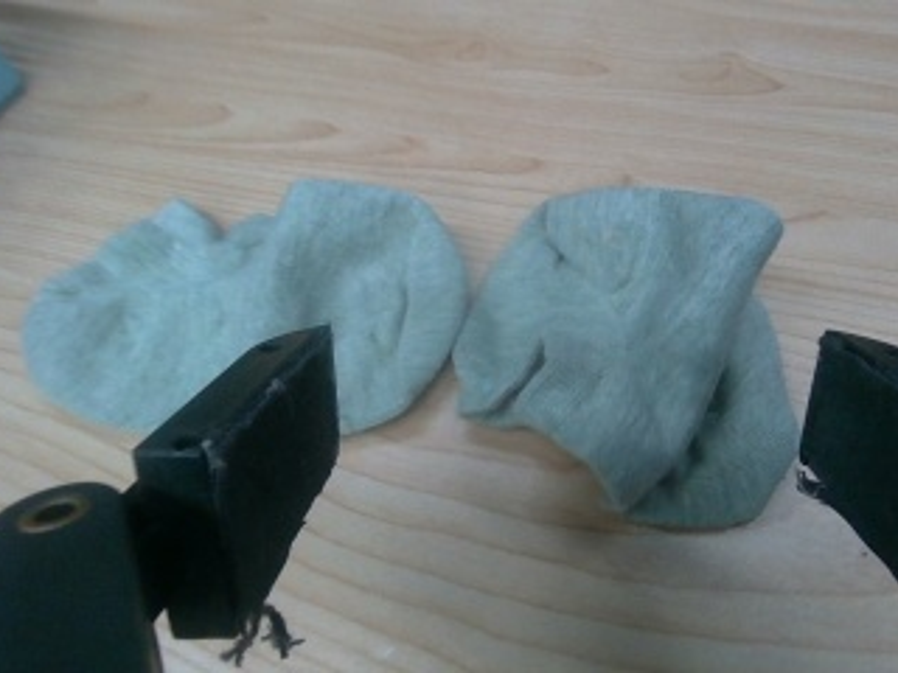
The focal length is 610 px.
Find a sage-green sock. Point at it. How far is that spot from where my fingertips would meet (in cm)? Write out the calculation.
Where the fingertips would meet: at (558, 371), depth ~ 11.2 cm
Sage-green sock: at (186, 290), depth ~ 19.4 cm
Forward = object depth - fingertip depth = 19.4 - 11.2 = 8.2 cm
Right of the fingertips ~ -11.2 cm
Down from the fingertips ~ -2.1 cm
Total distance = sqrt(forward**2 + right**2 + down**2) = sqrt(8.2**2 + (-11.2)**2 + (-2.1)**2) = 14.0 cm
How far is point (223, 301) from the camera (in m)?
0.191
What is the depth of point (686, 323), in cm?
14.3
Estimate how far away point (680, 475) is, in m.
0.152
